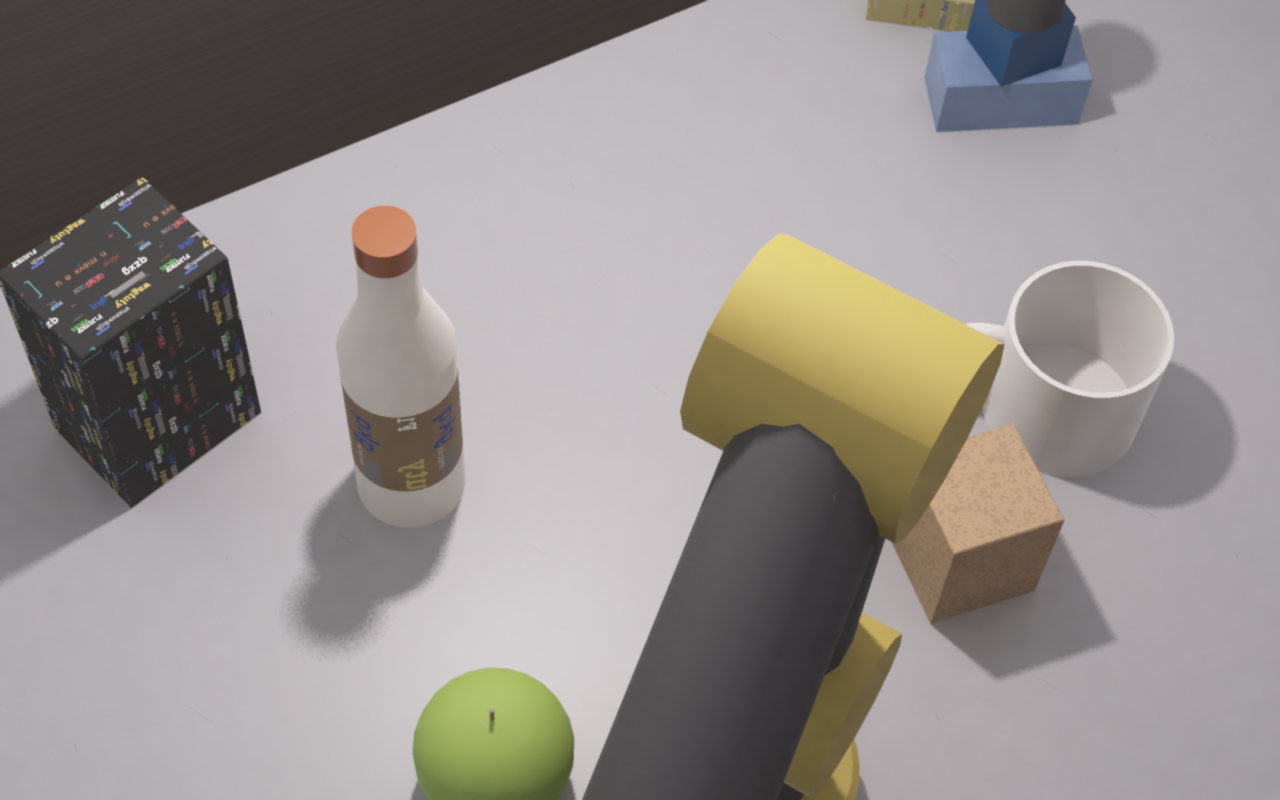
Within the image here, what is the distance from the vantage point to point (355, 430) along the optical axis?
1.096m

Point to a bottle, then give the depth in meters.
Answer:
(400, 379), 1.040 meters

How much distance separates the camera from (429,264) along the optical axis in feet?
4.123

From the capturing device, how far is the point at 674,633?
75.1 cm

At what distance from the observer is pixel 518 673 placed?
3.449ft

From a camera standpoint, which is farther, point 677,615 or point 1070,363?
point 1070,363

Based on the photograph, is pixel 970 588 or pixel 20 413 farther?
pixel 20 413

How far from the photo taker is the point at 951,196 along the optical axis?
1.298 m

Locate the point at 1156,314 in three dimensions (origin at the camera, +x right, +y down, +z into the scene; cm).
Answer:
(28.4, -4.7, 116.2)

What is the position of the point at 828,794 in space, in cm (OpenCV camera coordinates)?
(9.4, 19.6, 105.0)

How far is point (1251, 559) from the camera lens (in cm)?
117.0

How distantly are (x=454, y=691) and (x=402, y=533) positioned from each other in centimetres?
14.6

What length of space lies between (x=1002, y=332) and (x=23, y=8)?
75.6 cm

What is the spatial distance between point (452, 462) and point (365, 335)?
4.92 inches

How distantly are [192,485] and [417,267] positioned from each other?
0.808 feet

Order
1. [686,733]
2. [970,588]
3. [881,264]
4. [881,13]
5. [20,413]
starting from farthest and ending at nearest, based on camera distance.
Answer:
1. [881,13]
2. [881,264]
3. [20,413]
4. [970,588]
5. [686,733]

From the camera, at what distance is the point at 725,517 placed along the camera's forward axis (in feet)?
2.487

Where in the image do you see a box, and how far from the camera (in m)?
(982, 529), 1.081 m

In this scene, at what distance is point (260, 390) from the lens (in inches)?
47.46
